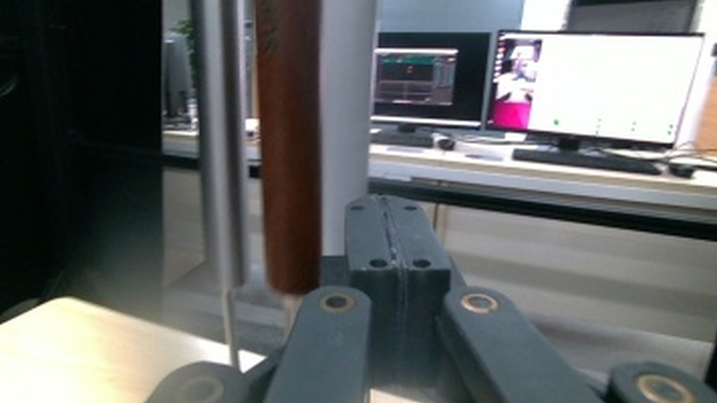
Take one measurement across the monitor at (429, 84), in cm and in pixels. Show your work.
True span ≈ 34.7 cm
Edge pixels: (428, 125), (432, 32)
Span in pixels = √((432 − 428)² + (125 − 32)²) = 93 px
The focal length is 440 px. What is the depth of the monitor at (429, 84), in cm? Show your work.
Distance from the camera = focal length × true span ÷ span in pixels = 440 × 34.7 ÷ 93 = 164.2 cm
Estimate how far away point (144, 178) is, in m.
1.354
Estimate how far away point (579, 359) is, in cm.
158.8
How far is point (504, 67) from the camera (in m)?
1.538
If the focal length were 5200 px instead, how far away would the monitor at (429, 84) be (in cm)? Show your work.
Distance from the camera = focal length × true span ÷ span in pixels = 5200 × 34.7 ÷ 93 = 1940.2 cm
